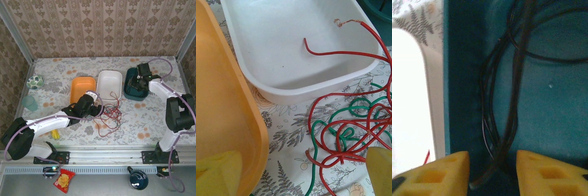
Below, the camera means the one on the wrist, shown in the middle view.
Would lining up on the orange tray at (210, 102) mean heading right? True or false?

False.

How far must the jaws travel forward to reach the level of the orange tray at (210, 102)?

4.2 in.

